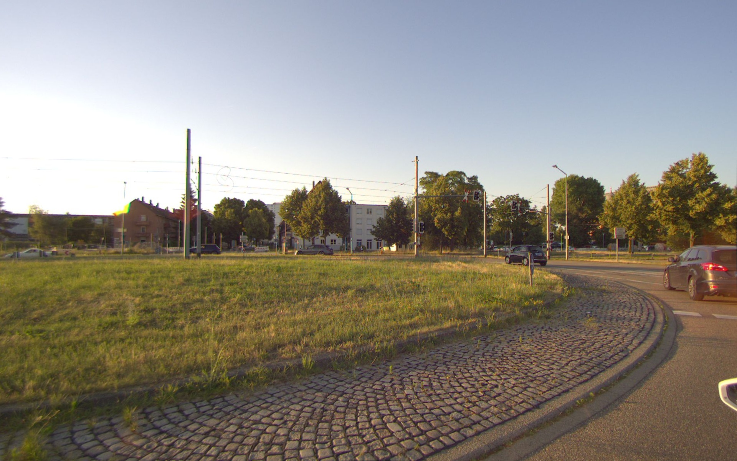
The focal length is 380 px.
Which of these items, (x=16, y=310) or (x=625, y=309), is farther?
(x=625, y=309)

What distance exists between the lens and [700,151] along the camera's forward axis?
33.7 m

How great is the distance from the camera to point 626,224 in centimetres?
4586

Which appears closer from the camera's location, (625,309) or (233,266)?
(625,309)

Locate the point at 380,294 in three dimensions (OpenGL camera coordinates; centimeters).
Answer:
(22, -132, -847)

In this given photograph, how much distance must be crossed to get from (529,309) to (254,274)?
8183mm

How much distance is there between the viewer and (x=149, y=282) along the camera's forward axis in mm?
9409

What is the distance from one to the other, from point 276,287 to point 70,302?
385cm

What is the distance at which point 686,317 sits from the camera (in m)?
7.55

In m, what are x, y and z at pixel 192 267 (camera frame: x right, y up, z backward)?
(-6.32, -1.15, -13.37)

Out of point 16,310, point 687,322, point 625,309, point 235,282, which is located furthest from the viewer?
point 235,282

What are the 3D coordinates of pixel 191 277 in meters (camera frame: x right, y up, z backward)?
(-5.06, -1.20, -10.62)

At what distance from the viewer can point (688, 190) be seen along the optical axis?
33109 mm

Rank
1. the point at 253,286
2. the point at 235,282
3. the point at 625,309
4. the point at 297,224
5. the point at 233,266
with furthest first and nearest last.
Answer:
1. the point at 297,224
2. the point at 233,266
3. the point at 235,282
4. the point at 253,286
5. the point at 625,309

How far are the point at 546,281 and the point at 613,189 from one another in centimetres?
4477

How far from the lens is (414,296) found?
8.11 metres

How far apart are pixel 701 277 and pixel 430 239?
2619 inches

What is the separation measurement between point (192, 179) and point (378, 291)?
77.8 feet

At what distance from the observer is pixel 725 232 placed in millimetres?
32072

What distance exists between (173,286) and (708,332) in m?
10.7

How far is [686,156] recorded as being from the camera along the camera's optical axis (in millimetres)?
34349

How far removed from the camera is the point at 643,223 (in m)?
46.2
